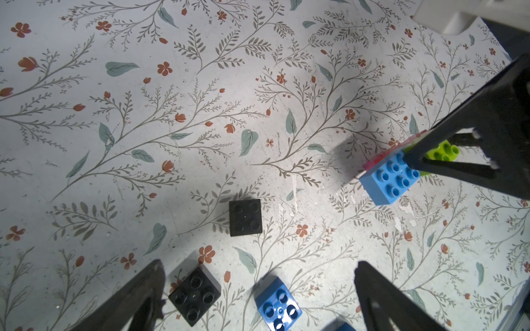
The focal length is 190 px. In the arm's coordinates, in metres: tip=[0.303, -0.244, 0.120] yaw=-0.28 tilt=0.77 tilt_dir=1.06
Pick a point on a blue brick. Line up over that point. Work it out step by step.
Blue brick: at (280, 312)
Going straight down, the gripper lands at: (244, 246)
Gap right in the image ≈ 0.033 m
Gap up in the image ≈ -0.052 m
Image right, in the arm's axes = (cos(yaw), sin(yaw)) = (cos(-0.28), sin(-0.28)) = (0.961, -0.276)
Image up, in the arm's axes = (-sin(yaw), cos(yaw)) = (0.276, 0.961)
Move = gap right × image right + gap up × image up = 0.033 × (0.961, -0.276) + (-0.052) × (0.276, 0.961) = (0.017, -0.059) m
New position = tip + move = (0.303, -0.244) + (0.017, -0.059) = (0.320, -0.303) m
Distance to move = √(0.017² + (-0.059)²) = 0.061 m
Lined up to begin with (within 0.02 m)? 0.061 ≥ 0.02, so no
